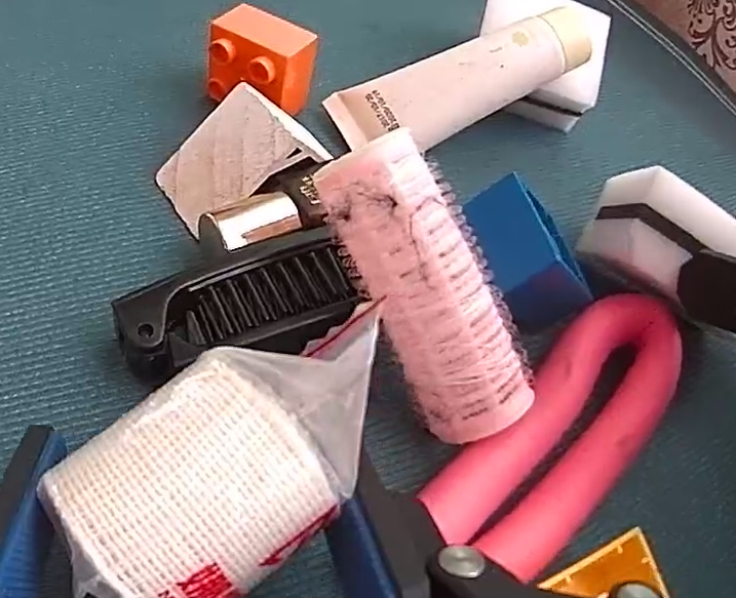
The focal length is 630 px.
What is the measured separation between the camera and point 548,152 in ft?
0.796

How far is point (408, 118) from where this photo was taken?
8.07 inches

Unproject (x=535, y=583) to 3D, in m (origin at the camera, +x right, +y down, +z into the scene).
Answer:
(0.043, 0.065, 0.136)

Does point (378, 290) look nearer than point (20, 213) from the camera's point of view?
Yes

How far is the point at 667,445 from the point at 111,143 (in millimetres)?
200

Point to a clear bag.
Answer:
(191, 504)

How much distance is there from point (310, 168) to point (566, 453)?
0.337 feet

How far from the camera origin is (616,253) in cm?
17.3

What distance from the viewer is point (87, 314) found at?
0.149 meters

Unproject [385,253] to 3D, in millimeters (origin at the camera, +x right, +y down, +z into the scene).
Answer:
(4, -10, 135)

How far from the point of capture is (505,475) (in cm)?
13.7

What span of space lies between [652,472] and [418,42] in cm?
20.6

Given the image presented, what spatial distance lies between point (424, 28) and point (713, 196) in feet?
0.523

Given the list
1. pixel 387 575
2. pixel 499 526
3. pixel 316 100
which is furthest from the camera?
pixel 316 100

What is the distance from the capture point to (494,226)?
16.9 centimetres

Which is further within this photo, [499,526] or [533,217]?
[533,217]

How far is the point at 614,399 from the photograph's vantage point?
0.160 meters

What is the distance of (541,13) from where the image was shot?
0.209 m
